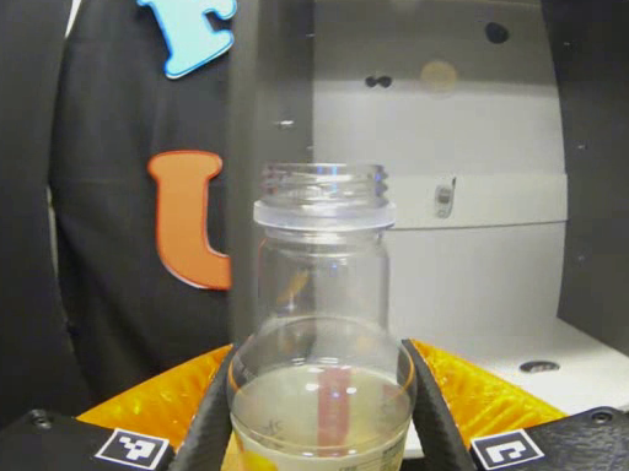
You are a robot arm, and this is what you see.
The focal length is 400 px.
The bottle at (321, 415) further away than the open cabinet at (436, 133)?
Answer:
No
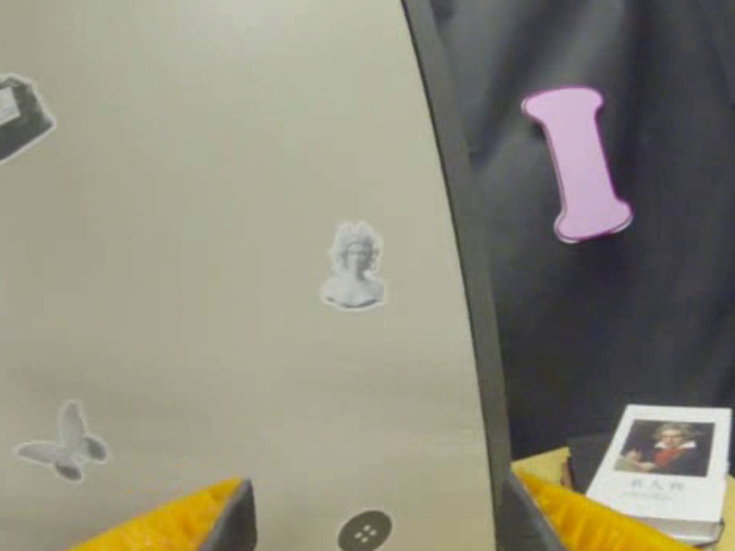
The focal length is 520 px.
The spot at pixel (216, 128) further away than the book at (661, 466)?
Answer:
No
